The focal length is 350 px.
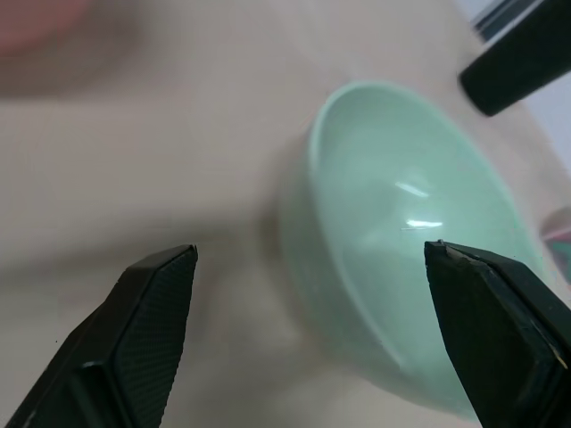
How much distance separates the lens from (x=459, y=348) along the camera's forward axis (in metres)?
0.080

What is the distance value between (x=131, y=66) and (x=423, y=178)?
0.564 ft

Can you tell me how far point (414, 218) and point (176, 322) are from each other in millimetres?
164

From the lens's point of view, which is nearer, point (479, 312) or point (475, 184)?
point (479, 312)

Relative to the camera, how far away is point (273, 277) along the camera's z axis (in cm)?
15.5

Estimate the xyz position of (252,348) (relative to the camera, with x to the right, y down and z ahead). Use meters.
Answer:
(-0.011, 0.052, 0.136)

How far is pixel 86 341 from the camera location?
2.37 inches

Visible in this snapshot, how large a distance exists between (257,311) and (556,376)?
0.342 ft

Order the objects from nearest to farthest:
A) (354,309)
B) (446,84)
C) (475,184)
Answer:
1. (354,309)
2. (475,184)
3. (446,84)

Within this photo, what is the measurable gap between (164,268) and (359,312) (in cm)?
7.1

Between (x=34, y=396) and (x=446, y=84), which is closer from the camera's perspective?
(x=34, y=396)

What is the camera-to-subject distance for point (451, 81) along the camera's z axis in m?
0.420

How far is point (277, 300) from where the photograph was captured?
5.96 inches

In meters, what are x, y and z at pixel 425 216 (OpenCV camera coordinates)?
(0.087, 0.001, 0.212)

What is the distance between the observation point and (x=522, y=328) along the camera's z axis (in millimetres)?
61

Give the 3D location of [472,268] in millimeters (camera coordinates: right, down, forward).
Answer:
(41, 12, 76)

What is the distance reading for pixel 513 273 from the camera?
72 millimetres

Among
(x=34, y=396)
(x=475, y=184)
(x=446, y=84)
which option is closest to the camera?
(x=34, y=396)

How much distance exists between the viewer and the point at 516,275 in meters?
0.071

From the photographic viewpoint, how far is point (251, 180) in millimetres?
173

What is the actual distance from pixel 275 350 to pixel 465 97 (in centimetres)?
40.7

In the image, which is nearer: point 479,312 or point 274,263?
point 479,312
